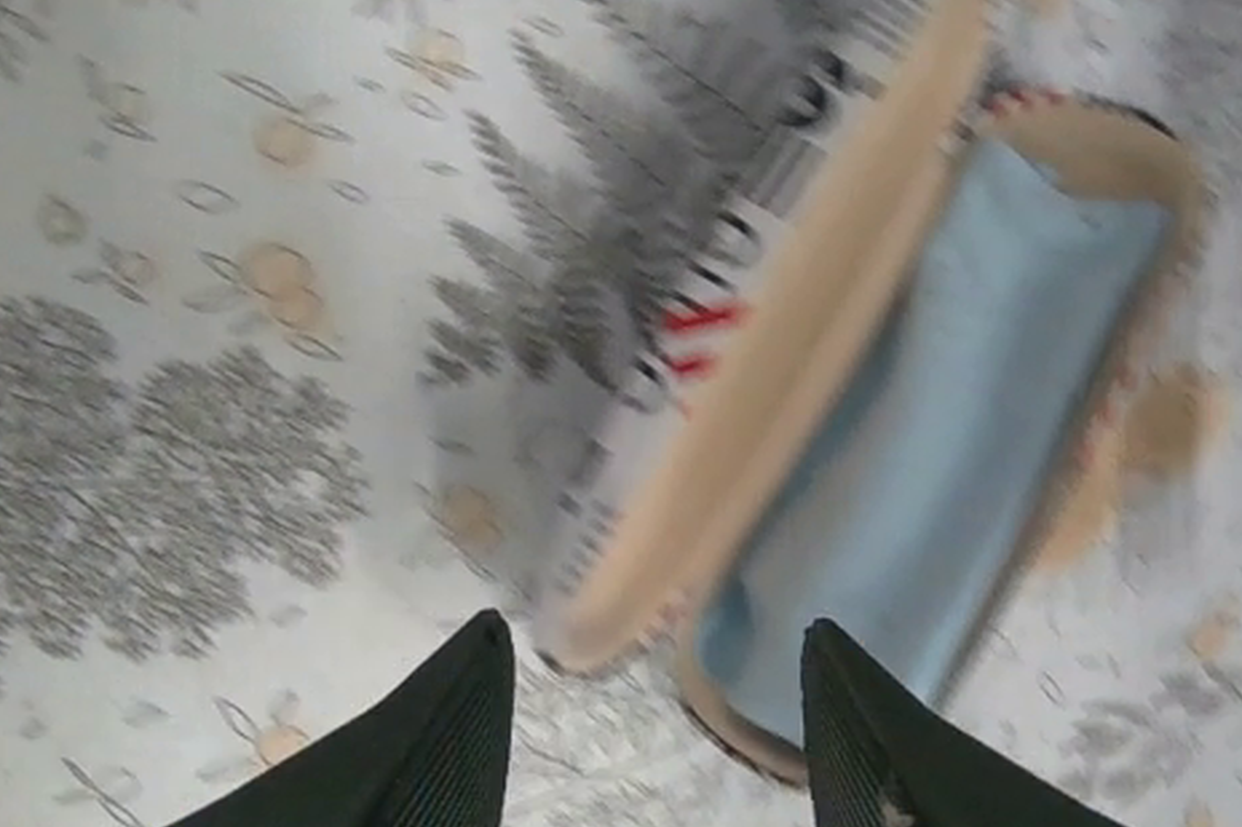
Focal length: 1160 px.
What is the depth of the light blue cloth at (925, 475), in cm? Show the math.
Physical size ≈ 13.3 cm
Endpoints: (775, 733), (1086, 201)
Apparent size = √((1086 - 775)² + (733 - 201)²) = 616 px
Depth = focal length · physical size / apparent size = 1160 · 13.3 / 616 = 25.0 cm
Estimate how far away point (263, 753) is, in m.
0.23
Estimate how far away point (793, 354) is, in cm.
24.8
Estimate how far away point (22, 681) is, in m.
0.21
